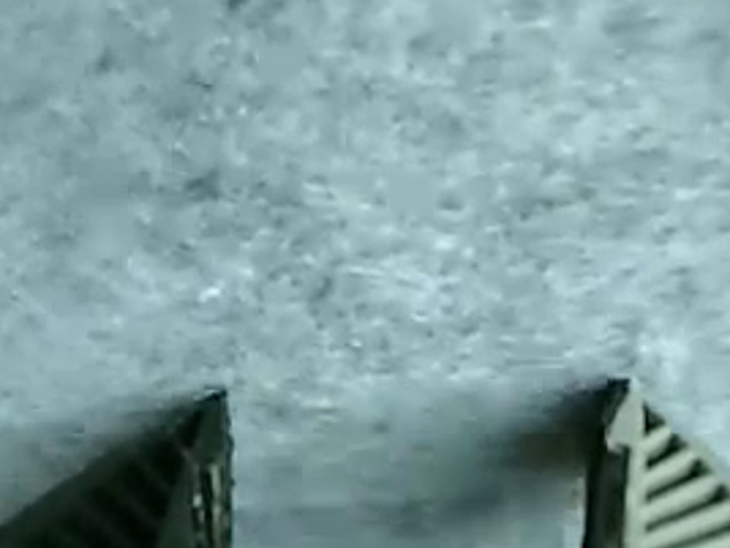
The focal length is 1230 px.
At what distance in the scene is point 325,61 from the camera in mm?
106

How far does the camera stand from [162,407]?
4.88 inches

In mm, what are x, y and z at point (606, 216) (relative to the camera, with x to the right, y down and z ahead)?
(22, -5, 116)

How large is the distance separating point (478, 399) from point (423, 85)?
1.37 inches

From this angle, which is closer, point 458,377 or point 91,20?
point 91,20

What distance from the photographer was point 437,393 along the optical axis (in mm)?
125

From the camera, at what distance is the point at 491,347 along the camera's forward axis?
12.3 cm

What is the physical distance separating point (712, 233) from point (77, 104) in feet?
0.197

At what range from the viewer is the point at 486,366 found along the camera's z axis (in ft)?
0.407

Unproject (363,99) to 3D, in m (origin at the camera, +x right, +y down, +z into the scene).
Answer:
(0.000, -0.015, 0.108)

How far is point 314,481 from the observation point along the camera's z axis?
0.426 feet

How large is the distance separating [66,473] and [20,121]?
40 mm

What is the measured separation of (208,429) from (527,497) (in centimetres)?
3.7

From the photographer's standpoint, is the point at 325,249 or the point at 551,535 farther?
the point at 551,535

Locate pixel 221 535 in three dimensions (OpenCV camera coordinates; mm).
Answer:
(-14, 26, 122)

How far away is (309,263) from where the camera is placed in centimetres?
11.7

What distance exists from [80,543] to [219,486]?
0.017m

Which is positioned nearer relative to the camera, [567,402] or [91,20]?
[91,20]

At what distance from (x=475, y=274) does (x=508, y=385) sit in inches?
0.55

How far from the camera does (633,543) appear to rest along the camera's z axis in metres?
0.104

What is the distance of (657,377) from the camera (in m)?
0.126
